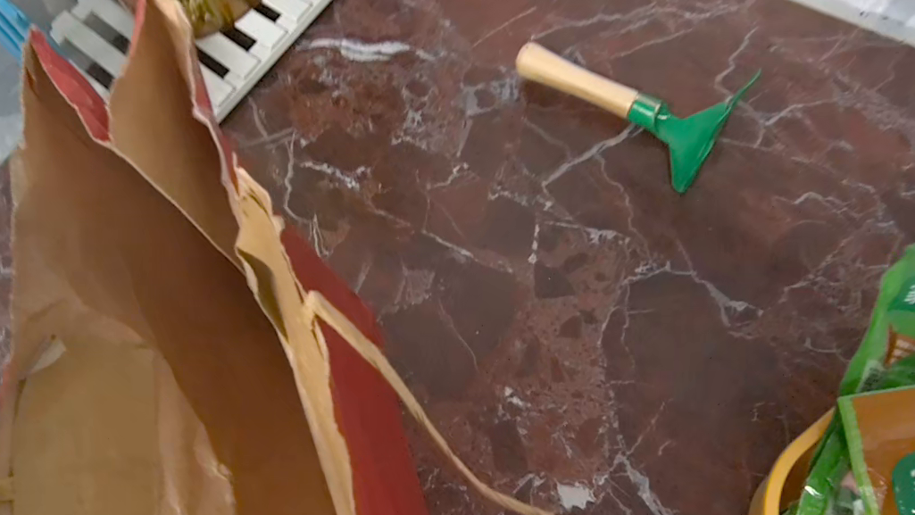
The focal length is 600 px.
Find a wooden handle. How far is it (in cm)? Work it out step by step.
Pixel: (544, 65)
Opposite edges: (518, 55), (630, 107)
Size in pixels = sqrt((630 - 518)^2 + (107 - 55)^2) = 123 px
Actual size: about 8.7 cm
Depth = focal length * actual size / size in pixels = 600 * 8.7 / 123 = 42.4 cm
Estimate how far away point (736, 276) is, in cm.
38.0
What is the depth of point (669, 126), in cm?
41.3
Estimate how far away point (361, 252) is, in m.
0.439
